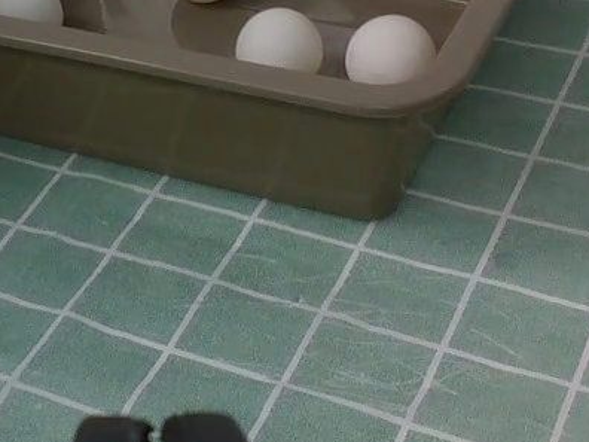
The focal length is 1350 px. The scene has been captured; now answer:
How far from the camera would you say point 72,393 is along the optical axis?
1.704 feet

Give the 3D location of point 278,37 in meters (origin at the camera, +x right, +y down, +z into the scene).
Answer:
(-0.007, -0.085, 0.630)

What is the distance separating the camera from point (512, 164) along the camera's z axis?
1.994 ft

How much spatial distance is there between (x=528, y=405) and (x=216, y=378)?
0.115m

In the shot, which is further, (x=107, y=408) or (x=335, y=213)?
(x=335, y=213)

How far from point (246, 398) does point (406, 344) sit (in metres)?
0.067

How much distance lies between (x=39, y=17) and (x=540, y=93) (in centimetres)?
24.5

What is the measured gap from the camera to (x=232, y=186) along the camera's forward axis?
0.599 metres

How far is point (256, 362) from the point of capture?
1.734 ft

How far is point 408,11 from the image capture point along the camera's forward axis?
69.5 centimetres

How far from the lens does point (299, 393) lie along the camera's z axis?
20.33 inches

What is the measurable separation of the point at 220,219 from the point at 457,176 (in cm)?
10.5

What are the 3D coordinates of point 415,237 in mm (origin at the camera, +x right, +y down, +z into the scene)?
(50, 7, 576)

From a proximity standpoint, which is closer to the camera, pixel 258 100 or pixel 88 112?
pixel 258 100

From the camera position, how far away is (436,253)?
0.569 m

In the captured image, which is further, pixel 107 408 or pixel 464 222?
pixel 464 222

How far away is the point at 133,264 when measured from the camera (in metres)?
0.571
